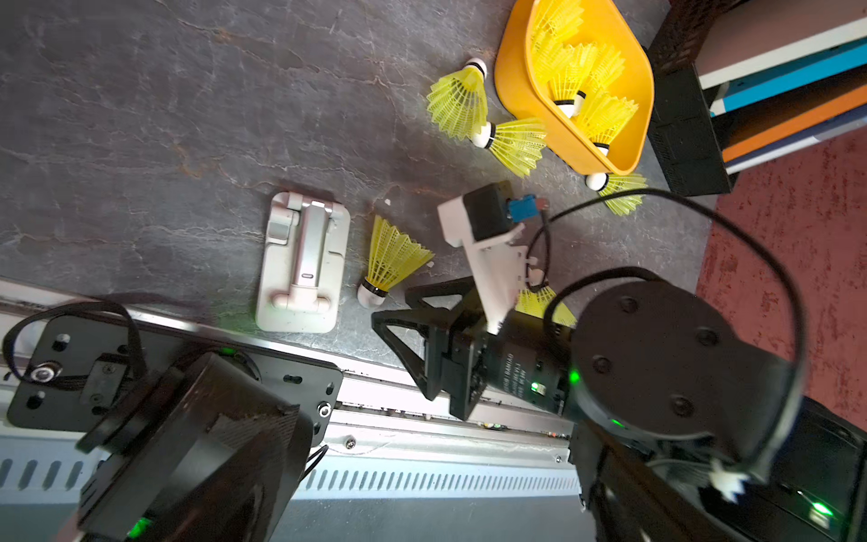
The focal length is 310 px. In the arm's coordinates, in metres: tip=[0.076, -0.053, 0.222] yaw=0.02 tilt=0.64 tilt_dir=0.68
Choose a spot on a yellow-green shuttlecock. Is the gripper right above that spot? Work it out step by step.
Yellow-green shuttlecock: at (513, 140)
Spot straight below the gripper: (315, 314)
Offset right in the image ≈ 0.214 m
Offset up in the image ≈ 0.162 m
Image right, in the arm's axes = (cos(yaw), sin(yaw)) = (cos(0.02), sin(0.02)) = (1.000, 0.020)
Image up, in the arm's axes = (-sin(yaw), cos(yaw)) = (-0.020, 1.000)
Move = offset right × image right + offset up × image up = 0.214 × (1.000, 0.020) + 0.162 × (-0.020, 1.000) = (0.211, 0.166) m
Target = tip + move = (0.076, -0.053) + (0.211, 0.166) = (0.287, 0.113) m
Distance to move = √(0.211² + 0.166²) = 0.268 m
Lined up (within 0.02 m)? 0.268 ≥ 0.02, so no
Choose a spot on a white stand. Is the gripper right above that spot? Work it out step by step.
White stand: at (308, 222)
Spot straight below the gripper: (315, 314)
Offset right in the image ≈ -0.003 m
Offset up in the image ≈ 0.072 m
Image right, in the arm's axes = (cos(yaw), sin(yaw)) = (cos(0.02), sin(0.02)) = (1.000, 0.020)
Image up, in the arm's axes = (-sin(yaw), cos(yaw)) = (-0.020, 1.000)
Move = offset right × image right + offset up × image up = -0.003 × (1.000, 0.020) + 0.072 × (-0.020, 1.000) = (-0.004, 0.072) m
Target = tip + move = (0.076, -0.053) + (-0.004, 0.072) = (0.072, 0.019) m
Distance to move = √((-0.004)² + 0.072²) = 0.072 m
Lined up (within 0.02 m)? 0.072 ≥ 0.02, so no
